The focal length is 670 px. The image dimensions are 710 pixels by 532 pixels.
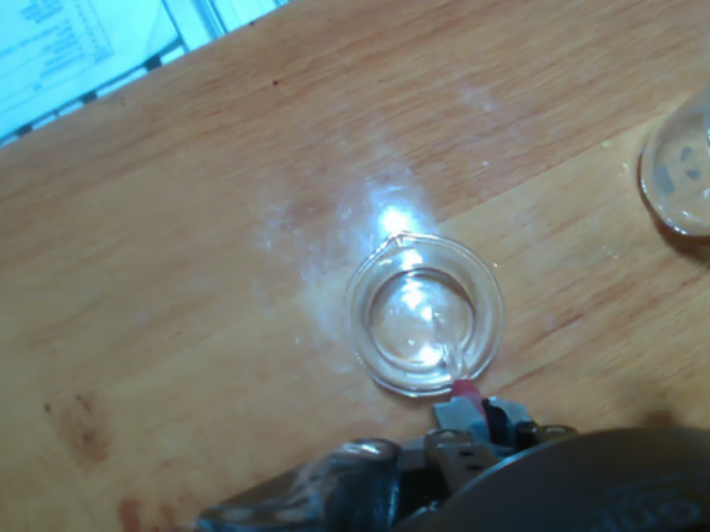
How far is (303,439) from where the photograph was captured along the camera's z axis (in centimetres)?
38.1

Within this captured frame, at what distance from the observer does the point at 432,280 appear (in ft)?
1.27

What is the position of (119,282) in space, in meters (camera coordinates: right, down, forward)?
(-0.140, 0.010, 0.400)

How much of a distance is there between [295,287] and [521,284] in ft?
0.43

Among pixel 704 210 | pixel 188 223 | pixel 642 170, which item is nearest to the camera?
pixel 704 210

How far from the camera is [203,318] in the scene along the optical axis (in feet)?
1.29

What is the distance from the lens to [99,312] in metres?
0.40

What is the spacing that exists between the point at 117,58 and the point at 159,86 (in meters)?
0.03

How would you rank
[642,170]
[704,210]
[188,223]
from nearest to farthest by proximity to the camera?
[704,210], [642,170], [188,223]

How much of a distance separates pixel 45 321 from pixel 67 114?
0.13 meters

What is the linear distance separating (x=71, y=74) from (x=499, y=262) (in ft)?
0.94

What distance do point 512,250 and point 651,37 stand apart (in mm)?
150

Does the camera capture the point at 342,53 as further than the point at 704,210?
Yes

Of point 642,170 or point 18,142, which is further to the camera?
point 18,142

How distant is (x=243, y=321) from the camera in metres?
0.39

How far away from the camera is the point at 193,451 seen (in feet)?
1.26

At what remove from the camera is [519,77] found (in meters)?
0.40

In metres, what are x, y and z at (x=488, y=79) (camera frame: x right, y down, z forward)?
(0.079, -0.111, 0.397)

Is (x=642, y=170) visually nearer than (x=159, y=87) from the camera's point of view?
Yes

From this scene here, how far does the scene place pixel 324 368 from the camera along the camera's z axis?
38.4 cm

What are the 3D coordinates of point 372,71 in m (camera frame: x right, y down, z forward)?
(0.010, -0.117, 0.404)

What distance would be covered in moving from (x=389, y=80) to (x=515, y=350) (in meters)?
0.18

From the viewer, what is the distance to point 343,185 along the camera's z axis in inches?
15.62
